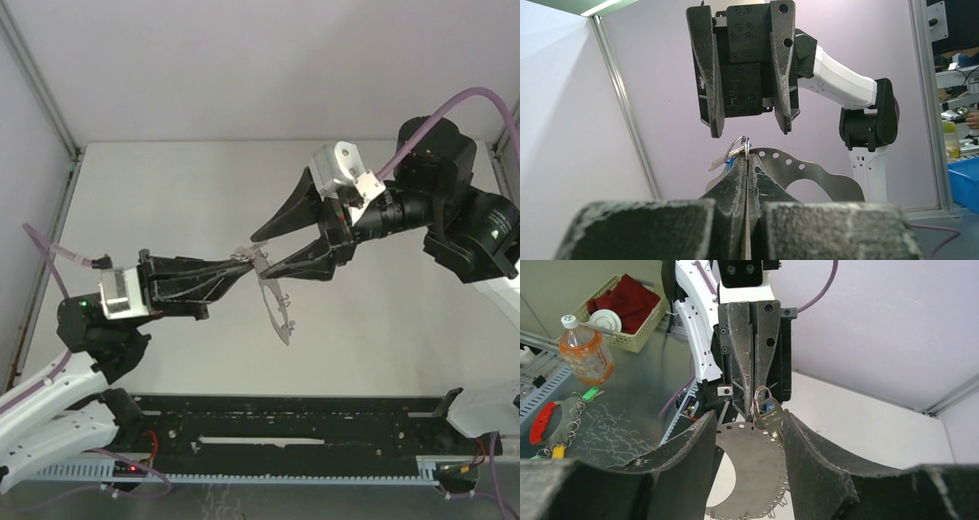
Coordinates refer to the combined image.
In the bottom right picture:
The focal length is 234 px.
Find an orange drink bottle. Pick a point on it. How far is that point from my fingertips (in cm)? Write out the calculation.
Where the fingertips would meet: pixel (748, 416), depth ≈ 14.9 cm
Orange drink bottle: pixel (585, 354), depth ≈ 56.5 cm
Ahead = object depth - fingertip depth = 56.5 - 14.9 = 41.6 cm
Right of the fingertips ≈ -40.5 cm
Down from the fingertips ≈ -10.5 cm
Distance = √(ahead² + right² + down²) = √(41.6² + (-40.5)² + (-10.5)²) = 59.0 cm
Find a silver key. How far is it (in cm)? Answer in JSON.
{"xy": [768, 417], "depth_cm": 16.8}
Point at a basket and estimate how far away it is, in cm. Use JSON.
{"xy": [630, 313], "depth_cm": 80.2}
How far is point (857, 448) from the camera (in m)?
0.70
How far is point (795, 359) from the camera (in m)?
0.88
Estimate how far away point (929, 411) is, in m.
0.88
